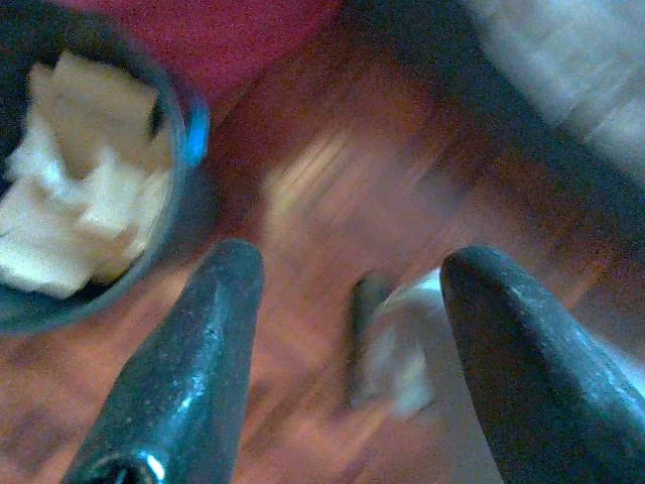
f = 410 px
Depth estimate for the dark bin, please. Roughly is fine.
Its depth is about 368 millimetres.
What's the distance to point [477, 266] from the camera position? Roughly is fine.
Maybe 87 millimetres.
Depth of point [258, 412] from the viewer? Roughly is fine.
Close to 618 millimetres.
